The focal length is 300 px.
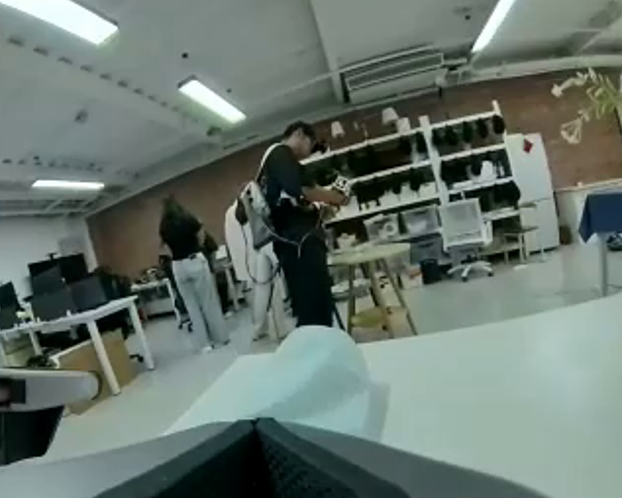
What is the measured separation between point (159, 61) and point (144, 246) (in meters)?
3.34

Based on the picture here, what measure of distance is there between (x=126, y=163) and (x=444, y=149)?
15.214 ft

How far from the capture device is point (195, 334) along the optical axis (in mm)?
2915

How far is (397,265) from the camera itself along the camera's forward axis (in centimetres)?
371.8

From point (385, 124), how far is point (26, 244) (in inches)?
236.38

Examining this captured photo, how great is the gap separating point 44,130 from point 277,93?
2.80 m

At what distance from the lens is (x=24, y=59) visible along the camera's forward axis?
1.40 meters

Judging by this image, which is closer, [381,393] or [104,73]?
[381,393]

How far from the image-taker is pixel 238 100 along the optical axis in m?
3.71

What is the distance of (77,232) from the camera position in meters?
4.75

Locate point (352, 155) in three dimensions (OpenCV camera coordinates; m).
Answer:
(0.553, -1.215, 3.882)

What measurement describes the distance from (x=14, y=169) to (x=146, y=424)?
370.8cm

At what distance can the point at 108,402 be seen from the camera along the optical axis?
74.57 inches

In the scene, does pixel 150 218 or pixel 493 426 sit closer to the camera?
pixel 493 426

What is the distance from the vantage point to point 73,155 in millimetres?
3304

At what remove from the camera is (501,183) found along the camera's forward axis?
351.8cm

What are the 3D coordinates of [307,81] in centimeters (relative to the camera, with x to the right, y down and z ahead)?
(0.4, -200.8, 337.5)

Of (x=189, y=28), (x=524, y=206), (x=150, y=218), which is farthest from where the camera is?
(x=150, y=218)

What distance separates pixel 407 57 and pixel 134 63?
305.4cm

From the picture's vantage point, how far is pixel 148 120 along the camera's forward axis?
10.872 feet

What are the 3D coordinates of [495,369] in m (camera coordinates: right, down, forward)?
(0.213, 0.130, 0.304)

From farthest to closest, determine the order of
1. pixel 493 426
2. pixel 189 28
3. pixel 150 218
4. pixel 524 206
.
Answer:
pixel 150 218 > pixel 524 206 > pixel 189 28 > pixel 493 426

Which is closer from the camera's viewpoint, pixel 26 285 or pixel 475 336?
pixel 475 336
